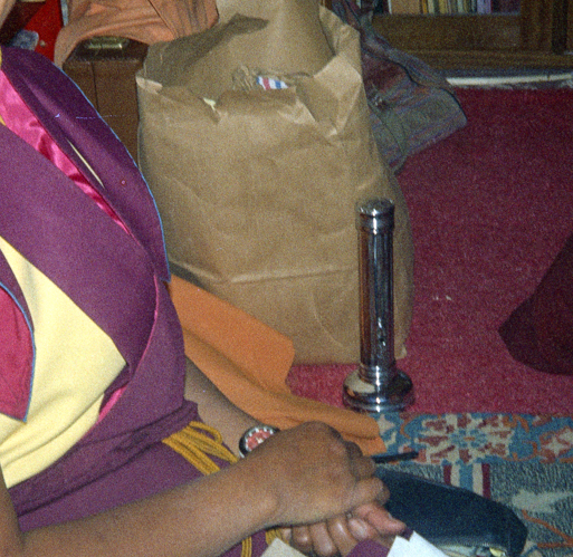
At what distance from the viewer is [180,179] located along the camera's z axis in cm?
182

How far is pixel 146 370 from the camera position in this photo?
1059 mm

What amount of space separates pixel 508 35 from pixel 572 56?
198 mm

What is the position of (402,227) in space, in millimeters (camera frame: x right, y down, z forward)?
(205, -91, 1937)

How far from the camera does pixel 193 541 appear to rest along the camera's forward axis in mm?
924

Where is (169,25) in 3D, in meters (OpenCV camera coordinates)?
(-0.26, -0.56, 2.37)

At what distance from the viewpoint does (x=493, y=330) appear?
218 cm

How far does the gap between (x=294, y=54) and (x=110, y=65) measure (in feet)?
1.53

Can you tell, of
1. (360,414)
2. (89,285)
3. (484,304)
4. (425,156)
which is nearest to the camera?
(89,285)

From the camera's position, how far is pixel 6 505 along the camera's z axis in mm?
814

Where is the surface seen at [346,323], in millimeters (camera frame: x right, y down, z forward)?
(108, 80, 1976)

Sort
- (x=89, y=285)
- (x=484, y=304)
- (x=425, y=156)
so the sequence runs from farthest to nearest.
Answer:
(x=425, y=156), (x=484, y=304), (x=89, y=285)

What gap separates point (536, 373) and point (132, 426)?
3.86ft

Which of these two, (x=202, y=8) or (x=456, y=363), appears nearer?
(x=456, y=363)

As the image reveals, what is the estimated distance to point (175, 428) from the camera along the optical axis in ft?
3.69

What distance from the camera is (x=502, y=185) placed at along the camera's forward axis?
8.93 feet

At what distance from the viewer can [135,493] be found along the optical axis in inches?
40.2

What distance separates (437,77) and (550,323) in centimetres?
110

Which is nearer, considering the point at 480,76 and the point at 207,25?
the point at 207,25

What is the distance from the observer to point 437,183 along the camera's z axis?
2.75 metres

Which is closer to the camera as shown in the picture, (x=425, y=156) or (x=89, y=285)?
(x=89, y=285)

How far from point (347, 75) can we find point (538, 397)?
682mm

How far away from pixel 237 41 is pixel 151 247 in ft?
3.07
